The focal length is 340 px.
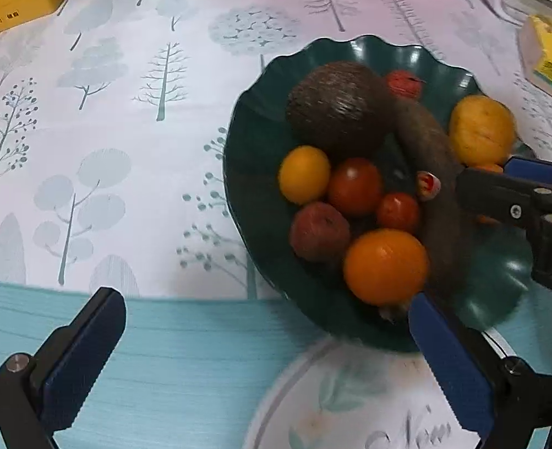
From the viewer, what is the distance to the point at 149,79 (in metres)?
0.25

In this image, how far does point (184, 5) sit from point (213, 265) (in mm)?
277

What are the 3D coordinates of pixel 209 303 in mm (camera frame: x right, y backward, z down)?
(-38, -192, 47)

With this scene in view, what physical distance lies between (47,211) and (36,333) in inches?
3.45

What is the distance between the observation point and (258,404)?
0.17 m

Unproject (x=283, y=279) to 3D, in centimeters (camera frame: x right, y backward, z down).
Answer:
(0.4, -17.6, 2.9)

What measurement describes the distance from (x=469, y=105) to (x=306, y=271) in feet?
0.53

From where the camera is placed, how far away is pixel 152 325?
0.18m

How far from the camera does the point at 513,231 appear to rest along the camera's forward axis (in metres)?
0.20

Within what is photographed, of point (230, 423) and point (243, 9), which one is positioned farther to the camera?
point (243, 9)

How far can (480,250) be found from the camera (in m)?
0.20

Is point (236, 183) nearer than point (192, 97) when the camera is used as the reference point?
Yes

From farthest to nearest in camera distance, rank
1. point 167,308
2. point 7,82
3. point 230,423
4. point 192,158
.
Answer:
point 7,82
point 192,158
point 167,308
point 230,423

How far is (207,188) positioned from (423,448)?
22.1cm

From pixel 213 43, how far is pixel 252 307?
228 millimetres

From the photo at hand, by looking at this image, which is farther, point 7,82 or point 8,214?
point 7,82

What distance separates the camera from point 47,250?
0.642 ft

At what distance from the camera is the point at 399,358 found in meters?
0.18

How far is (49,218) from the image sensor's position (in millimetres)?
204

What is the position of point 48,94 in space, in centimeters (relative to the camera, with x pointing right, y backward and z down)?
(-21.1, -24.5, -11.6)

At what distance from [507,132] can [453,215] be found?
0.08m

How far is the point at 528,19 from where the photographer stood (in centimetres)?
27.4

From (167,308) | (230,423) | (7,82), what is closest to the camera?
(230,423)
